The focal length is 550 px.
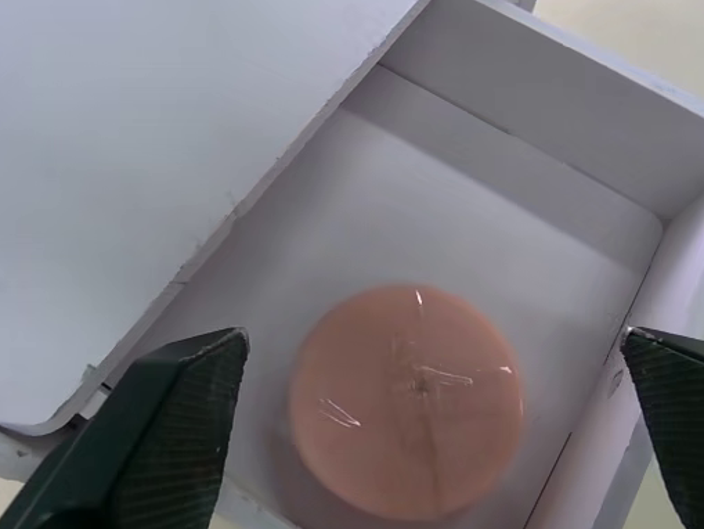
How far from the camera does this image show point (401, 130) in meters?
0.174

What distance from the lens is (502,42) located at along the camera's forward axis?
0.492 ft

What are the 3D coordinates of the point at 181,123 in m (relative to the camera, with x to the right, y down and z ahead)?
(-0.034, -0.028, 0.115)

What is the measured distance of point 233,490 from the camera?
0.304 ft

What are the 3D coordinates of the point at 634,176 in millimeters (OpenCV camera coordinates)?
(84, -26, 159)

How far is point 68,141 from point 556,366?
12.7 cm

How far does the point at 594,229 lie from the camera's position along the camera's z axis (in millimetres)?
162

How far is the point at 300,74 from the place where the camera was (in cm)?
12.2

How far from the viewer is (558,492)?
0.392 feet

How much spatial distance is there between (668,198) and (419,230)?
75 millimetres

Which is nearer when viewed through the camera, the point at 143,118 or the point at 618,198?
the point at 143,118

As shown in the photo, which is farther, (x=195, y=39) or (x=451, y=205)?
(x=451, y=205)

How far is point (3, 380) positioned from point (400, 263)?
3.77 inches

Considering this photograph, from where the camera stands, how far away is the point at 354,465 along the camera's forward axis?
0.111m

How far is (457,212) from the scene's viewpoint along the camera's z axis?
162mm

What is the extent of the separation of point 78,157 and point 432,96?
11.0cm

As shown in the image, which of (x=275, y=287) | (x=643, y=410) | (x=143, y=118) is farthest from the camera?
(x=275, y=287)

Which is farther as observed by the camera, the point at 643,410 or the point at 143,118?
the point at 143,118

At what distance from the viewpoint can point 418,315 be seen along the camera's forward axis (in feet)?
0.419

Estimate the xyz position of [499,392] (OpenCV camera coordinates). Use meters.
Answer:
(0.033, 0.028, 0.119)

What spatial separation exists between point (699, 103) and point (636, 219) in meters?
0.040

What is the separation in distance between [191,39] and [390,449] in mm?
99

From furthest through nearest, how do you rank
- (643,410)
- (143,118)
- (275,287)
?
(275,287) → (143,118) → (643,410)
